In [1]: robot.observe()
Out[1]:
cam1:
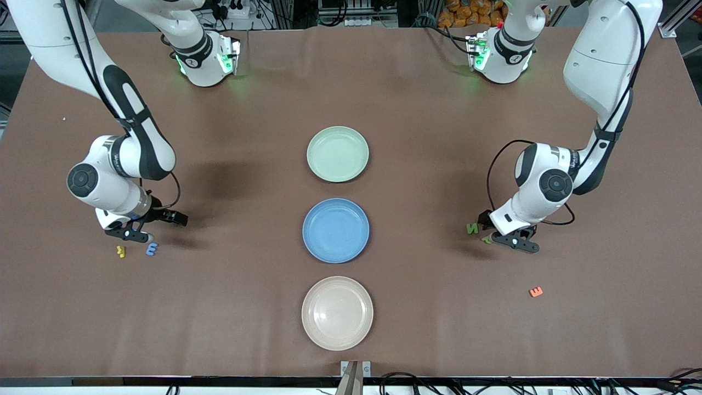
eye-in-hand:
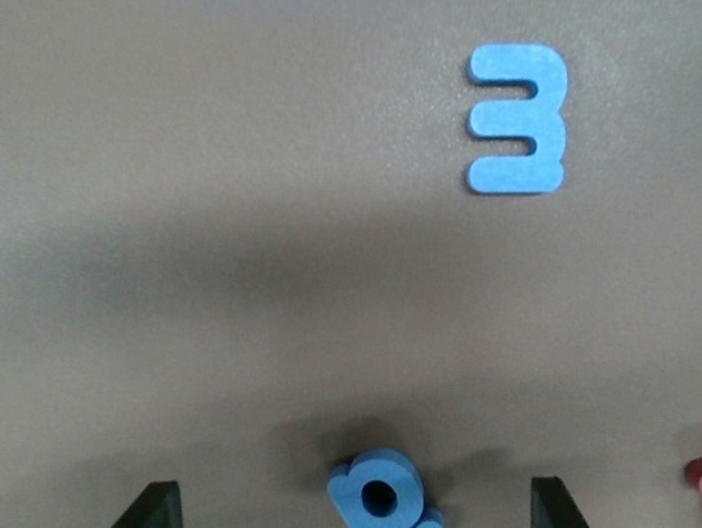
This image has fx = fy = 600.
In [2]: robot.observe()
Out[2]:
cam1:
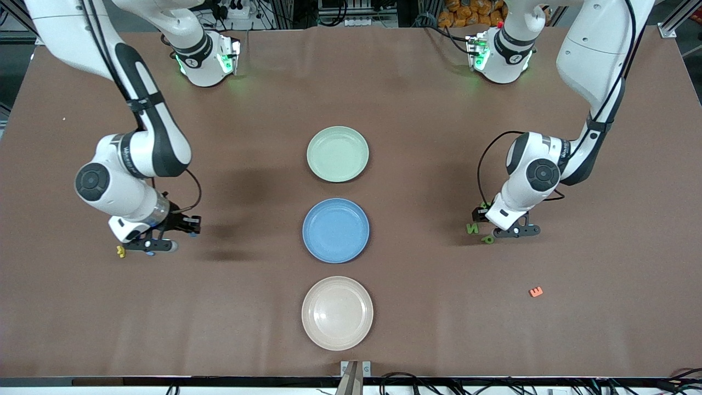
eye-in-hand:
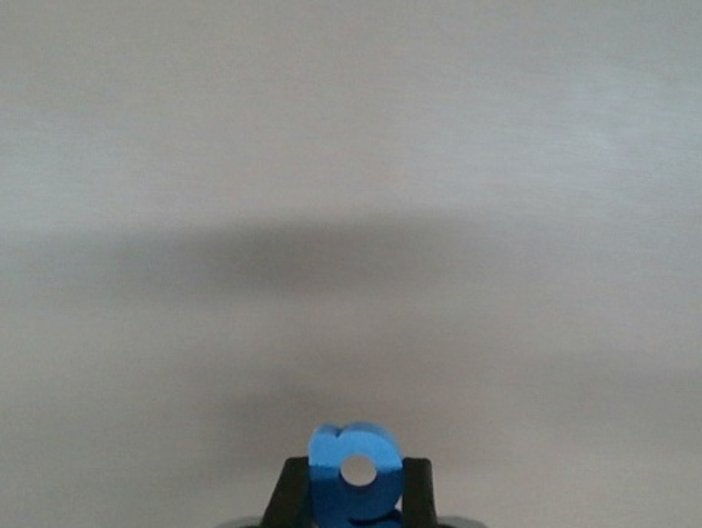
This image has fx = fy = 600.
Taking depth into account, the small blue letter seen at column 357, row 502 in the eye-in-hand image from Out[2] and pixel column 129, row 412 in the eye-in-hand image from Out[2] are 15.2 centimeters apart.
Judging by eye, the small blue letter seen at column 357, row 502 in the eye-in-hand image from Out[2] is 14.7 centimeters from the camera.
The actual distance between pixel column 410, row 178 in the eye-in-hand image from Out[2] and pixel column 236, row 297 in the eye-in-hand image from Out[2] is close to 8.7 centimeters.
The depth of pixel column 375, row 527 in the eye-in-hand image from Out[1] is 16.1 centimeters.
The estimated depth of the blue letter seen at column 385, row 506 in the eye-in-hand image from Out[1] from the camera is 16.4 centimeters.
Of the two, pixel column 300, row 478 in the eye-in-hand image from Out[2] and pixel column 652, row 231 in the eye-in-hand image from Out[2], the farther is pixel column 652, row 231 in the eye-in-hand image from Out[2].
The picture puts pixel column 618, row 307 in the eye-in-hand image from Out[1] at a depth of 15.3 centimeters.
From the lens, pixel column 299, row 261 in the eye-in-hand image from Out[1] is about 15.9 centimeters away.
